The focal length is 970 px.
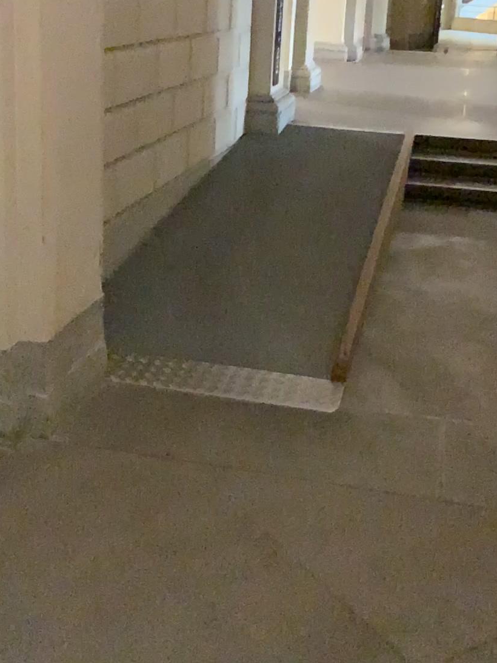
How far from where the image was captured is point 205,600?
2.59 m

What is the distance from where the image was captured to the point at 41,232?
326cm

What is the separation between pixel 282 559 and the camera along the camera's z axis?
2778 millimetres

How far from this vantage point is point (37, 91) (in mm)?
3064

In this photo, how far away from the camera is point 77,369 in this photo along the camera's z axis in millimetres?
3740

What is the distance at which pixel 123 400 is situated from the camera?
12.2ft

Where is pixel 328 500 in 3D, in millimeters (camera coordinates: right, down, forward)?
(247, 522, 3089)

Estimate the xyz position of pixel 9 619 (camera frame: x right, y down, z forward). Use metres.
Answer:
(-0.59, 0.70, 2.47)

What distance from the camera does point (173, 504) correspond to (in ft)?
9.92

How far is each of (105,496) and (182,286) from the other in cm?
175

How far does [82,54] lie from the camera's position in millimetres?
3153

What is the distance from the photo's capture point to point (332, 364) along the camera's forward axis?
4019 mm

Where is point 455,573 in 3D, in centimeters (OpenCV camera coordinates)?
(57, 66, 275)
